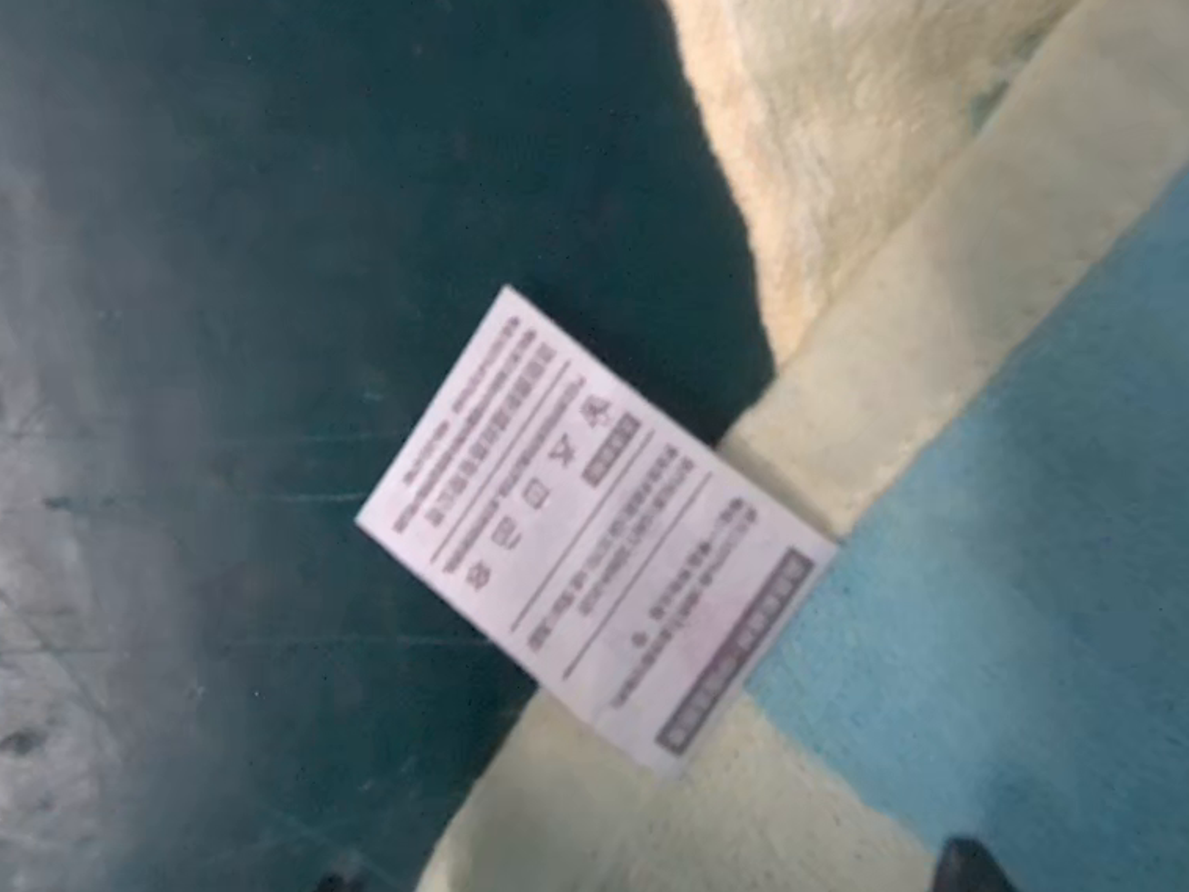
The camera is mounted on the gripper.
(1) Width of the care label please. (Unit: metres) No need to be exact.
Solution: 0.03 metres
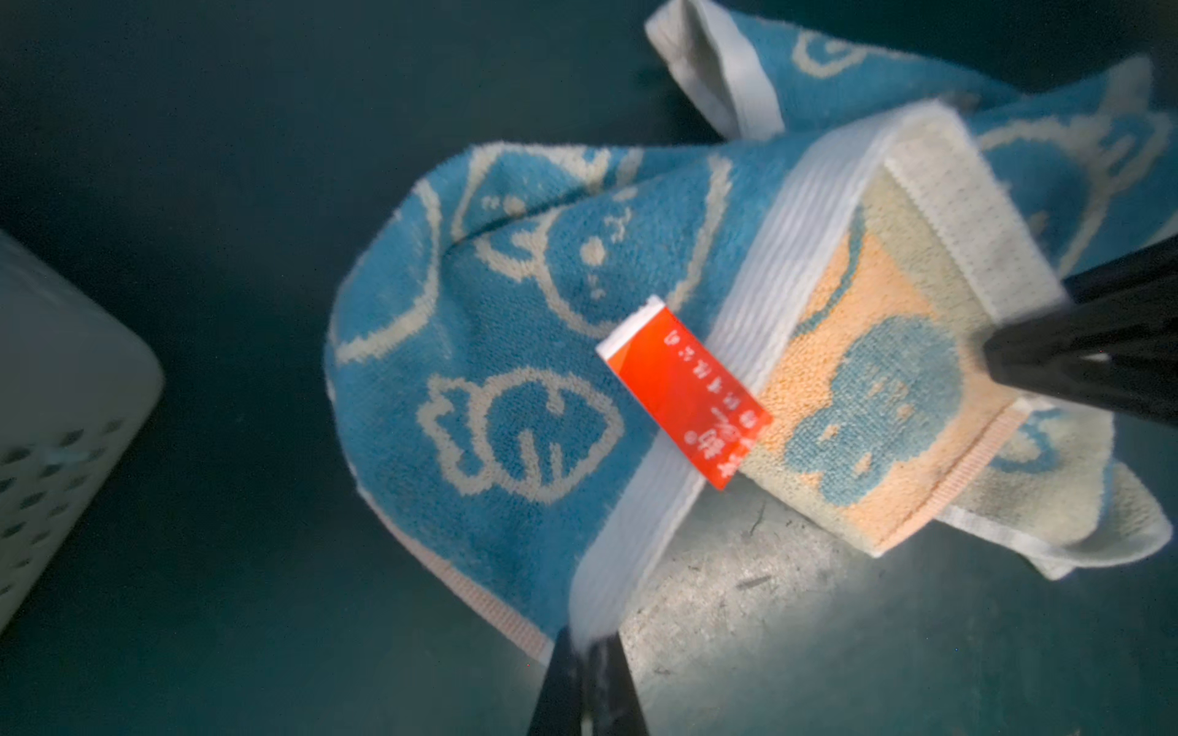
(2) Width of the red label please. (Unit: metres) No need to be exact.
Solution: 0.02 metres
